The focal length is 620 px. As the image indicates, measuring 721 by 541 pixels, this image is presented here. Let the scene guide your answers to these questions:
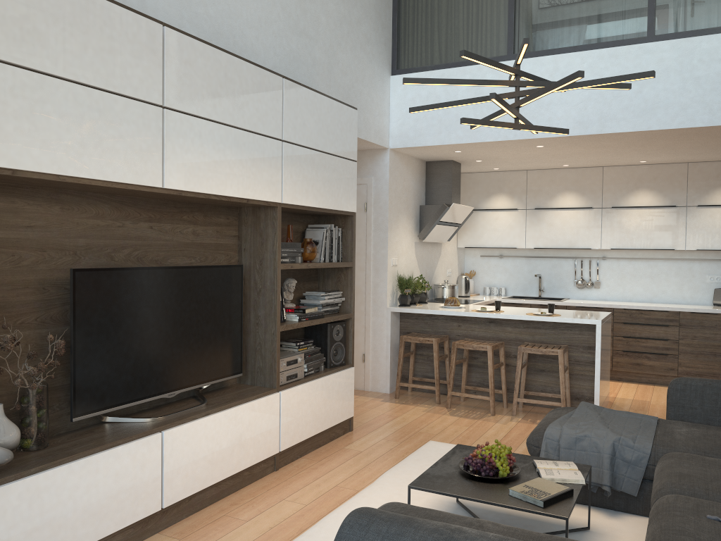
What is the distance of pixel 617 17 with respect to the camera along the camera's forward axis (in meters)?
5.15

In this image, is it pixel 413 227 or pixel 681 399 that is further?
pixel 413 227

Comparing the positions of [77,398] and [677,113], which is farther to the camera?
[677,113]

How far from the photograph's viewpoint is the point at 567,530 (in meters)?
2.51

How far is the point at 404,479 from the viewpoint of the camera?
12.5 ft

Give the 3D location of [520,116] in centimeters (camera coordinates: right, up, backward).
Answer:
(76, 73, -296)

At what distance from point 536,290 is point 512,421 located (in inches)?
117

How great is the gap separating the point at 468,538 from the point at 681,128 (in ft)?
14.9

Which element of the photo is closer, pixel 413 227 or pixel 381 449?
pixel 381 449

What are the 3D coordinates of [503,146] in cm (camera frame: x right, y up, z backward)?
(135, 117, -590)

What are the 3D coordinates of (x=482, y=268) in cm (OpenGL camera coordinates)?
(159, 3, -813)

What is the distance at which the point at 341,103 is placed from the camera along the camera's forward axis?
180 inches

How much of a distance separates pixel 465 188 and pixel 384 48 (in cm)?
250

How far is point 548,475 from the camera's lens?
9.58 feet

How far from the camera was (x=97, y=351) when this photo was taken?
2938 millimetres

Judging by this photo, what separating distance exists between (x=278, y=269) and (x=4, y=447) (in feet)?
5.99

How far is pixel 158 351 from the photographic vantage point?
3.28 metres

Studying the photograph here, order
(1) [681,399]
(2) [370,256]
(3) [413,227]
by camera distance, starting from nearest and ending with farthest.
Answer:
(1) [681,399] < (2) [370,256] < (3) [413,227]

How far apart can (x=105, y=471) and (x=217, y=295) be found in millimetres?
1217

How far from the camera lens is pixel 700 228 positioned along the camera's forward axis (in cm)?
669

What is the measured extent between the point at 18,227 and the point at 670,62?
4752 mm

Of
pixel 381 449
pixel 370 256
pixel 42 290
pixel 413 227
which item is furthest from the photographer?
pixel 413 227

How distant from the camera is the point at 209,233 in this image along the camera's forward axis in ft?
12.5
